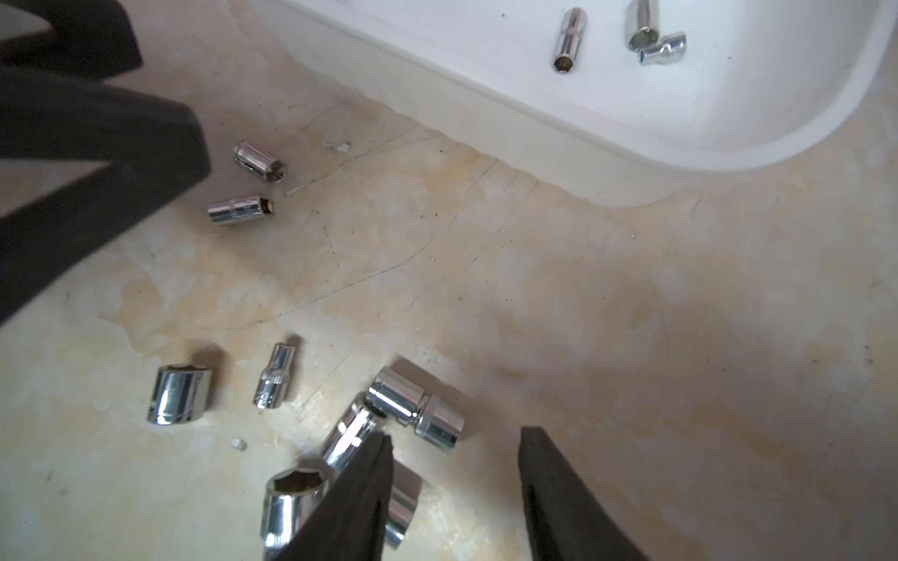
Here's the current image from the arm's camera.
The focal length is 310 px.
<question>What's the sideways correction so the jaws line up with the short socket near (182, 380) in centimeters?</question>
<answer>11.9cm to the left</answer>
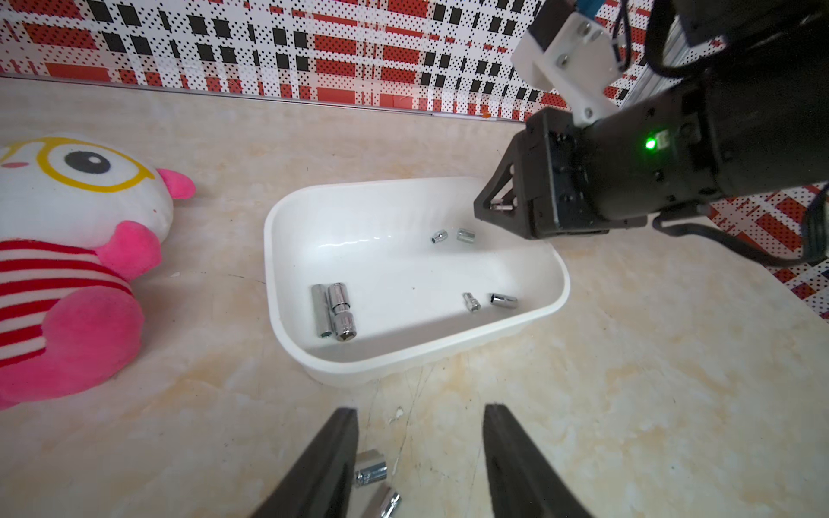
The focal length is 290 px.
<question>What's the sideways correction so the jaws line up with the small socket near (473, 304) in centimeters?</question>
<answer>5.4cm to the right</answer>
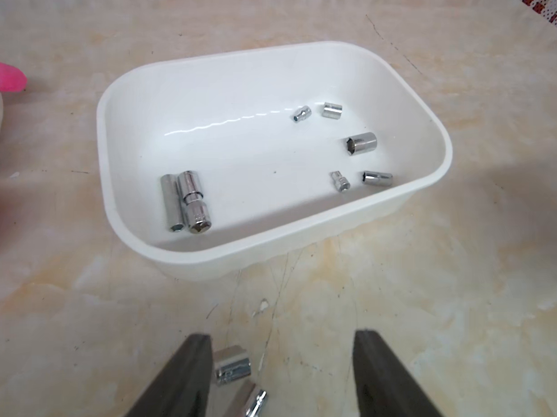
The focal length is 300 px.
<question>What's the sideways correction so the jaws line up with the short socket near (359, 143) in centimeters?</question>
<answer>7.5cm to the right</answer>
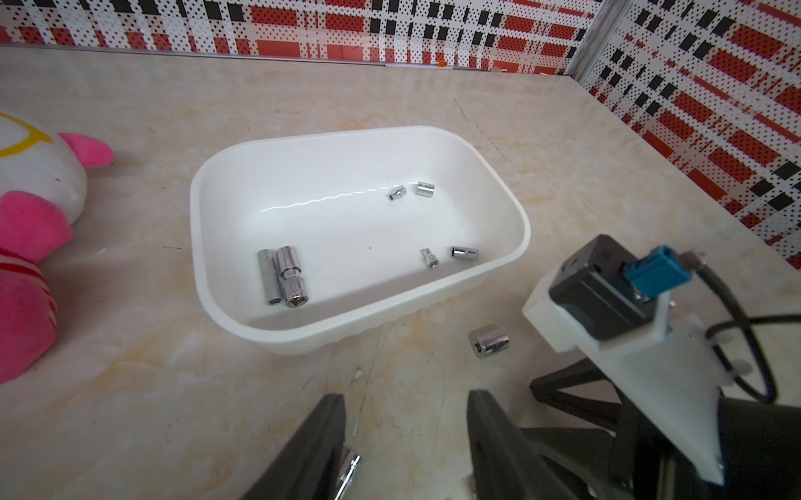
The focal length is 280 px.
<question>What's the sideways correction so the jaws line up with the chrome socket near (460, 252) in centimeters?</question>
<answer>5.6cm to the right</answer>
